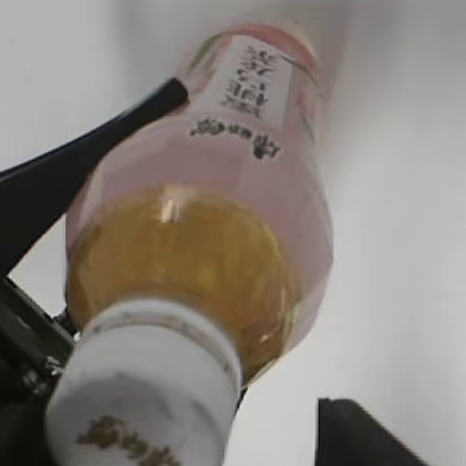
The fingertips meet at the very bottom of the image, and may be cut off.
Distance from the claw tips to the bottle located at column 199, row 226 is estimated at 0.040 m.
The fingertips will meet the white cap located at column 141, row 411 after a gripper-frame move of 0.005 m left, 0.020 m up and 0.017 m back.
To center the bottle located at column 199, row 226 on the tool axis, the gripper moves 0.005 m right and 0.037 m up.
